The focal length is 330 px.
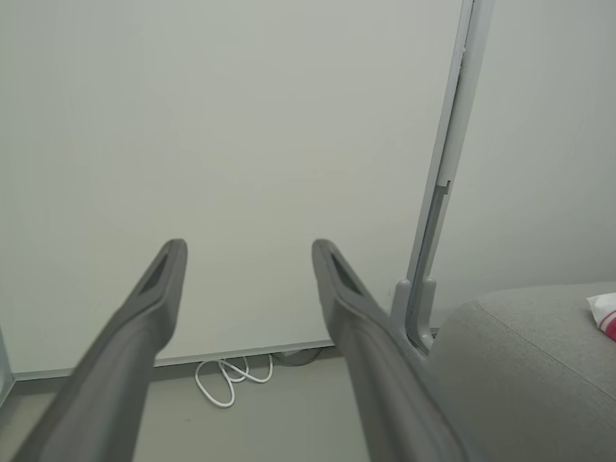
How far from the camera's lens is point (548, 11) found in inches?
30.79

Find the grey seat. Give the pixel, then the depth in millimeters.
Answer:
(531,371), 506 millimeters

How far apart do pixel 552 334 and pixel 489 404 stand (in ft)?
0.471

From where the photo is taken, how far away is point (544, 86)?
2.793 ft

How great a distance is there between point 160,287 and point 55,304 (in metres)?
0.725

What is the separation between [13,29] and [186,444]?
80.9 centimetres

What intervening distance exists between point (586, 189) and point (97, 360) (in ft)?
4.230

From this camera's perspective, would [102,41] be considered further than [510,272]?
No

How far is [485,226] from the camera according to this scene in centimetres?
94.3

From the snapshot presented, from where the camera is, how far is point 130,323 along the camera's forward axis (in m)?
0.068

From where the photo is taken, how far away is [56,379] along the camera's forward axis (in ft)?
2.366

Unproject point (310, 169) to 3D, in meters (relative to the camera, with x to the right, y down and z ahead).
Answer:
(0.005, -0.131, 0.711)

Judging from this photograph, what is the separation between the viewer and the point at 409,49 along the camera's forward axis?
27.62 inches

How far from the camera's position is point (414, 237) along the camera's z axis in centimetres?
87.5

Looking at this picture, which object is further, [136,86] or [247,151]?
[247,151]

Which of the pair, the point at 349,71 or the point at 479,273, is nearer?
the point at 349,71

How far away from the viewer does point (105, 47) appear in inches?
19.82

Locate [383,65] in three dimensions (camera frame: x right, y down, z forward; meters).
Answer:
(0.152, -0.339, 0.693)
